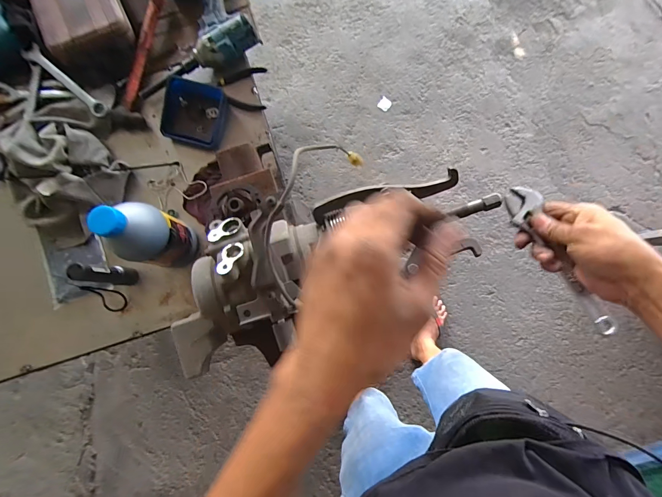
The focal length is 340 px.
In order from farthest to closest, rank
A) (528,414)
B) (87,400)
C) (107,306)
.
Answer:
1. (87,400)
2. (107,306)
3. (528,414)

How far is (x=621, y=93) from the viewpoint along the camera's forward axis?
4.495ft

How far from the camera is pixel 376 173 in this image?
1420mm

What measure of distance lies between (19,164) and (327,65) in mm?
1175

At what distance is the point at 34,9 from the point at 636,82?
1941 millimetres

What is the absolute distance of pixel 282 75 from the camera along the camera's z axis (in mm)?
1429

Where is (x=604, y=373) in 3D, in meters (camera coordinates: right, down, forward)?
(1.029, 0.471, 1.276)

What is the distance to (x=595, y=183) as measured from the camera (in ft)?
4.481

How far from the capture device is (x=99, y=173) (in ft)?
2.015

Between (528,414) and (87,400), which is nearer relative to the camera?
(528,414)

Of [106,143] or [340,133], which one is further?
[340,133]

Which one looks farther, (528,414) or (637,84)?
(637,84)

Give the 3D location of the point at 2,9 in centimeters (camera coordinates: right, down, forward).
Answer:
(-60.5, -44.1, 62.5)

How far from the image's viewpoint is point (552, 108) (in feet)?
4.577

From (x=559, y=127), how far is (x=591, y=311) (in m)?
1.323

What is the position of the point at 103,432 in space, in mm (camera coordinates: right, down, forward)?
(-919, 745, 1372)

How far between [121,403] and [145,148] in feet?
3.916

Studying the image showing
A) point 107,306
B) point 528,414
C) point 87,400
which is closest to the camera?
point 528,414

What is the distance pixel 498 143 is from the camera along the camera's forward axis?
140.2 cm

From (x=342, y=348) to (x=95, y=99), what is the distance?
0.703m

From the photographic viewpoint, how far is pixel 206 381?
1362 millimetres

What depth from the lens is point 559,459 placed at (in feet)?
1.275

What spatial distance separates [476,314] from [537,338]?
0.786 ft
